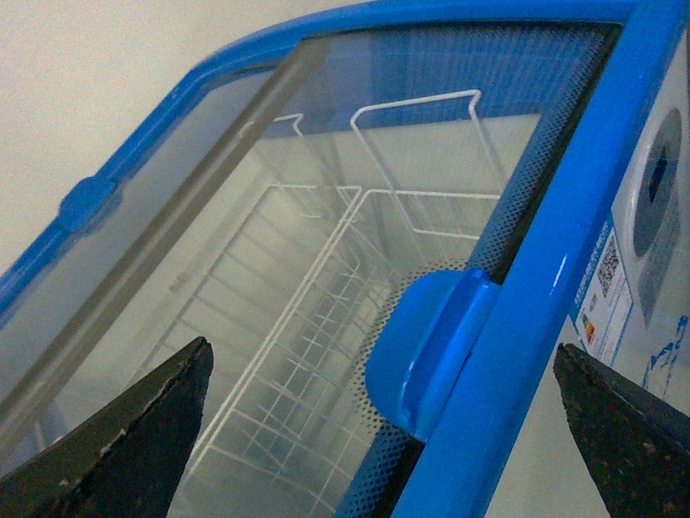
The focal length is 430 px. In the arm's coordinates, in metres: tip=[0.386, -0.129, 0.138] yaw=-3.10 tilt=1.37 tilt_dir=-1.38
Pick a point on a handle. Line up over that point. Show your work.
Handle: pixel (431, 345)
Where the gripper would land: (494, 457)
Offset right in the picture ≈ -0.011 m
Offset up in the picture ≈ 0.043 m
Picture right, in the arm's axes = (cos(yaw), sin(yaw)) = (cos(-3.10), sin(-3.10)) = (-0.999, -0.042)
Picture up, in the arm's axes = (-sin(yaw), cos(yaw)) = (0.042, -0.999)
Move = offset right · picture right + offset up · picture up = -0.011 · (-0.999, -0.042) + 0.043 · (0.042, -0.999) = (0.013, -0.042) m
Goal = tip + move = (0.386, -0.129) + (0.013, -0.042) = (0.399, -0.171) m
Length of the move = √(0.013² + (-0.042)²) = 0.044 m
Already lined up (within 0.02 m)? 0.044 ≥ 0.02, so no
